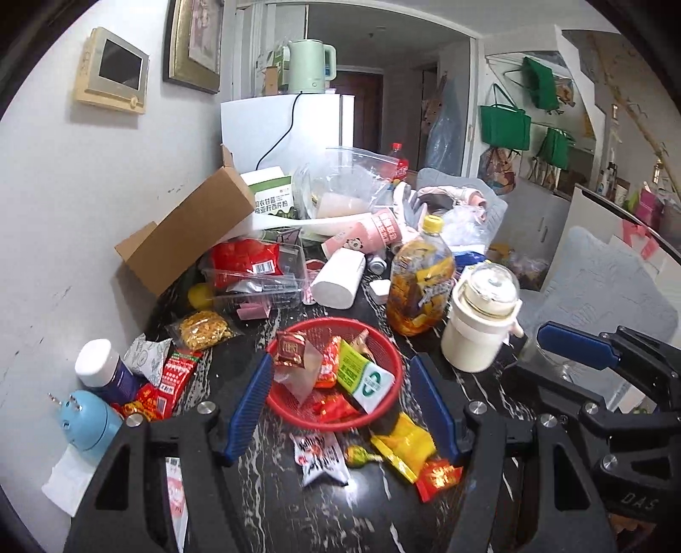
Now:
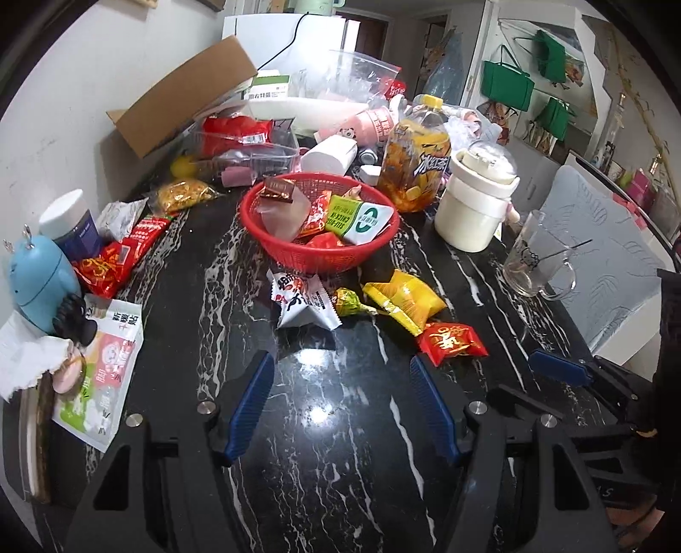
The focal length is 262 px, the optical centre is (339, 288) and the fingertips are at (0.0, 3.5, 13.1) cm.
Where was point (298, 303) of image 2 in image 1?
[316, 468]
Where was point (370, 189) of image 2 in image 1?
[377, 332]
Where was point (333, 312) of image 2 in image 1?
[345, 468]
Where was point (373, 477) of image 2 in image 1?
out of view
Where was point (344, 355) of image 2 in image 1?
[355, 495]
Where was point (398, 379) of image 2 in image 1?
[398, 510]
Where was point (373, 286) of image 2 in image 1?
[379, 439]
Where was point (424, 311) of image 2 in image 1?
[421, 462]
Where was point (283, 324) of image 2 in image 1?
[306, 484]
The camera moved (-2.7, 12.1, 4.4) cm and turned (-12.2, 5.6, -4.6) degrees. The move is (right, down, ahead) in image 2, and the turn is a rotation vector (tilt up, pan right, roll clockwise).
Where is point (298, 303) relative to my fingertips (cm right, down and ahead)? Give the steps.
In image 1: (316, 468)
Lens distortion: too large to triangulate
Depth by eye ≈ 21.1 cm
Right of the camera = (x - centre x) * depth / focal length = (298 - 339) * 21.1 / 262 = -3.3 cm
Down from the camera = (y - centre y) * depth / focal length = (303 - 288) * 21.1 / 262 = 1.2 cm
From the fingertips = (right, down, depth) - fingertips = (-3.3, 1.2, 21.1) - (0.0, 3.5, 13.1) = (-3.3, -2.3, 8.0) cm
If I closed now, would that point be between the fingertips? no
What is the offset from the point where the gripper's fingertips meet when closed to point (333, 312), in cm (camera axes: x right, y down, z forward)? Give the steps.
In image 1: (345, 468)
Lens distortion: too large to triangulate
Depth by eye ≈ 23.0 cm
Right of the camera = (x - centre x) * depth / focal length = (333 - 339) * 23.0 / 262 = -0.5 cm
Down from the camera = (y - centre y) * depth / focal length = (312 - 288) * 23.0 / 262 = 2.1 cm
From the fingertips = (right, down, depth) - fingertips = (-0.5, 2.1, 23.0) - (0.0, 3.5, 13.1) = (-0.5, -1.4, 9.9) cm
If I closed now, would that point be between the fingertips? no
